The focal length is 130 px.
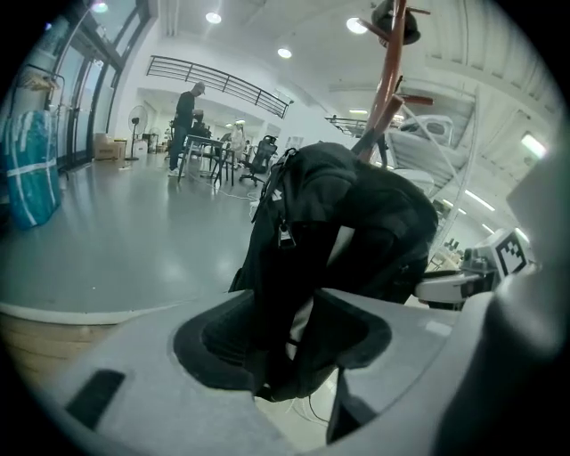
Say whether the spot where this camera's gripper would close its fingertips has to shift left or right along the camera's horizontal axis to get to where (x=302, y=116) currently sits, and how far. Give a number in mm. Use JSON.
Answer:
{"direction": "right", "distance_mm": 719}

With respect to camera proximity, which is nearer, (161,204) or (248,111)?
(161,204)

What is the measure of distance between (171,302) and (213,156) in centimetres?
262.5

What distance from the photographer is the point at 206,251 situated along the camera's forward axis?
85.1cm

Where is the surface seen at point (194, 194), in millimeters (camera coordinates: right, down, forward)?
(-1202, -403, 1572)

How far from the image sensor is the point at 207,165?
270.0 centimetres

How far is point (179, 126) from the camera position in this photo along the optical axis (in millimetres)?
1483

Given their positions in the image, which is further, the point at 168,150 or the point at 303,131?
the point at 303,131

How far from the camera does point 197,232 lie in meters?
0.981

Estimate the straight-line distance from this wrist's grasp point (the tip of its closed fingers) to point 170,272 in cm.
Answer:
85.9

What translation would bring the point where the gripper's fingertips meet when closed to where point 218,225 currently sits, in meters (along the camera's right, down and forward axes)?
(-0.618, -0.044, 1.056)

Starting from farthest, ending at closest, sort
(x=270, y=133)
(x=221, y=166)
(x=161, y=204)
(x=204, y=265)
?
(x=270, y=133), (x=221, y=166), (x=161, y=204), (x=204, y=265)

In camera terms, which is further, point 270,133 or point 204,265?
point 270,133

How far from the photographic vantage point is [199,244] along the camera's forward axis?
88.5cm

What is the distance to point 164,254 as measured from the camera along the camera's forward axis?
687mm

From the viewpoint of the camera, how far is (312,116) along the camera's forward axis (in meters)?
4.362

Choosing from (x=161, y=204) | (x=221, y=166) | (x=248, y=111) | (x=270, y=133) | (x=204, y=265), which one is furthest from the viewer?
(x=270, y=133)

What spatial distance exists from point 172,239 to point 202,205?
66.7 centimetres

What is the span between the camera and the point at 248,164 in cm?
276.4

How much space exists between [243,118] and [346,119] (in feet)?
14.256

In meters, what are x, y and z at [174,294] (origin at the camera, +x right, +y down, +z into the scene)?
(-0.557, 0.352, 0.516)

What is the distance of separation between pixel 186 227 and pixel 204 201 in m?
0.595

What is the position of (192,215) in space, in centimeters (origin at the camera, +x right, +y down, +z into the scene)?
(-89.8, -8.6, 116.1)

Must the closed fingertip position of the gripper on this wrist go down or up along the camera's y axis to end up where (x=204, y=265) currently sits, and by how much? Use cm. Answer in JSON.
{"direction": "down", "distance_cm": 20.4}

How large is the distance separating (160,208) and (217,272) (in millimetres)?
1015

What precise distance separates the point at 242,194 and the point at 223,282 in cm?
166.0

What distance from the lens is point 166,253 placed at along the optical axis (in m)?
0.701
